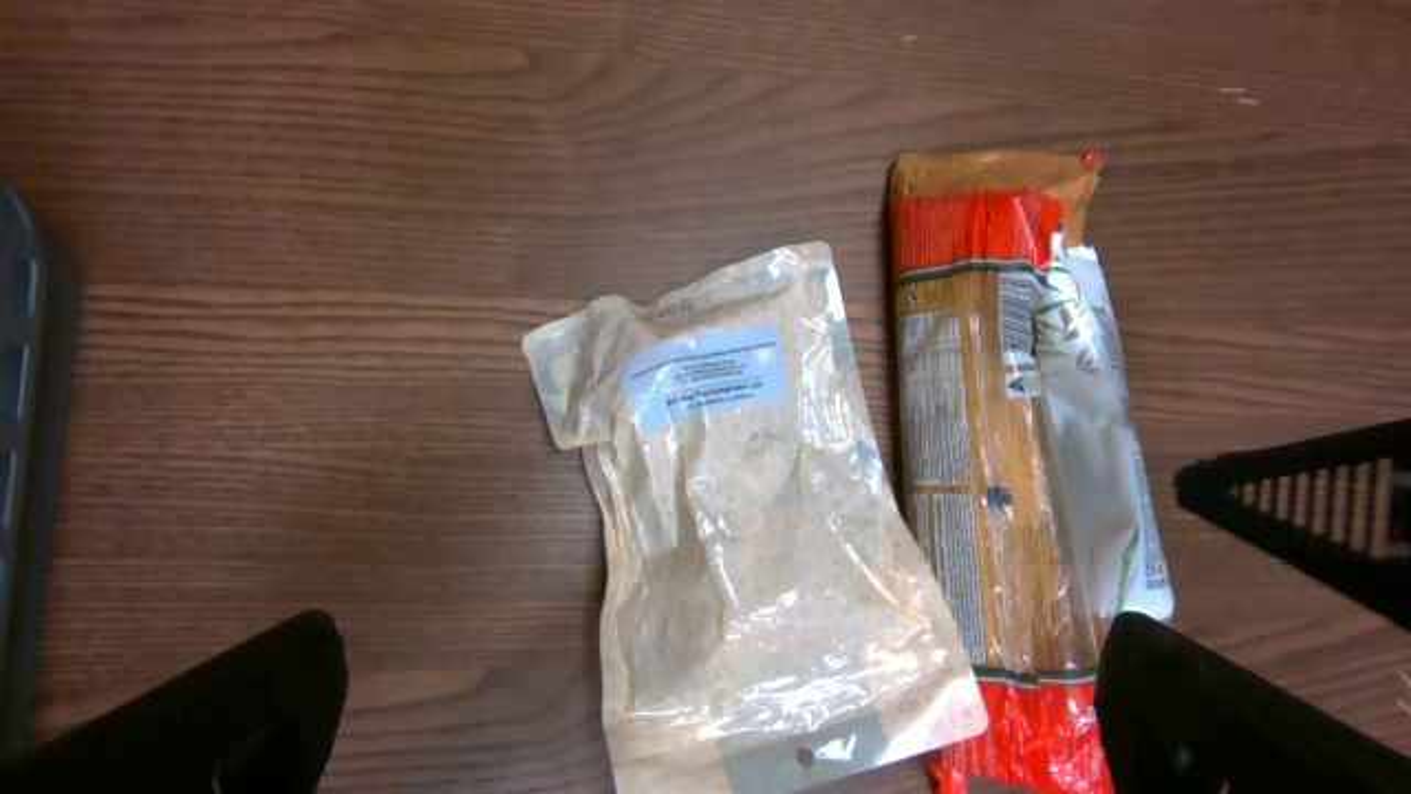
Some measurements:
(1) Relative to the black barcode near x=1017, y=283, is steering to the left a move toward or away from it?
Solution: Away from.
(2) If you cut the photo in half but wanted to keep the black barcode, which half would you throw away, left or right?
Solution: Left.
